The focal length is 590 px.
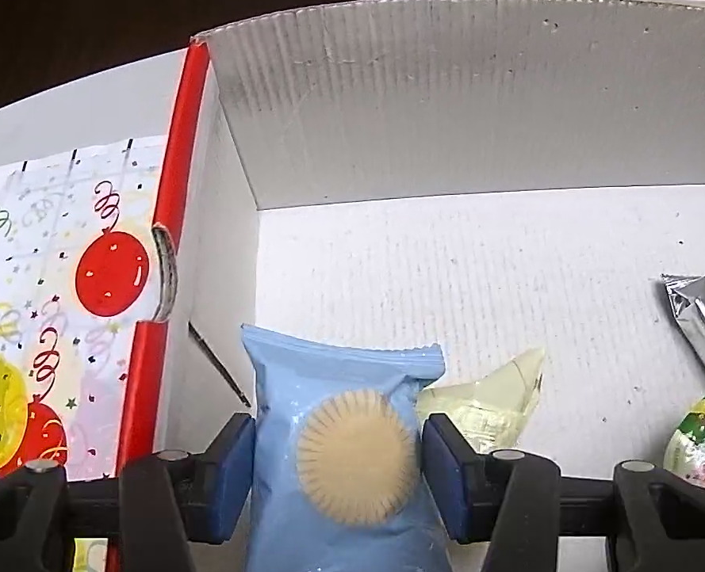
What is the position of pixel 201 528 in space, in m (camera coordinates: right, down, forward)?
(-0.027, 0.044, 0.099)

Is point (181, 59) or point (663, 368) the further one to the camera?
point (181, 59)

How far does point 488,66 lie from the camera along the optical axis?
21.4 centimetres

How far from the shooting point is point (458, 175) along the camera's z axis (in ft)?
0.876

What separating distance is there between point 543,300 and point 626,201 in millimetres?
73

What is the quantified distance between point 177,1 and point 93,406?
5.739ft

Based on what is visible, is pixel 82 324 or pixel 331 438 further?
pixel 82 324

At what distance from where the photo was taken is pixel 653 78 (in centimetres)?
21.4

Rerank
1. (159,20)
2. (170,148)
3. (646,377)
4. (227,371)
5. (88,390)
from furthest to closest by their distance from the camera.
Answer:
(159,20) → (88,390) → (646,377) → (227,371) → (170,148)

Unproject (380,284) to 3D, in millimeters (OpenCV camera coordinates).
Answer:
(12, -1, 260)

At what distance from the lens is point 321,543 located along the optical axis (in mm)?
129

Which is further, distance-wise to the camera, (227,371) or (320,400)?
(227,371)

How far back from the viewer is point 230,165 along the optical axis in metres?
0.230

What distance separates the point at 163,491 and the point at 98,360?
0.189 m

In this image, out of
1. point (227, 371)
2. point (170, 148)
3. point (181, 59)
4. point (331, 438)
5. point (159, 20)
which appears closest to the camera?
point (331, 438)

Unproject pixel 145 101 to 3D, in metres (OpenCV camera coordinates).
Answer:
(-0.128, -0.115, 0.341)

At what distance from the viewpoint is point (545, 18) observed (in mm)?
195

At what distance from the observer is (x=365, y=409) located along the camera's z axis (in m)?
0.146

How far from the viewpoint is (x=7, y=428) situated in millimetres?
241

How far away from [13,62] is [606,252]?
1.969m

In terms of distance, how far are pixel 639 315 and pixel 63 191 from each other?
1.008 ft

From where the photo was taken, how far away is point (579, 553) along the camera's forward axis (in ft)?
0.634

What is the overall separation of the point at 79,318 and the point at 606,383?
241 millimetres
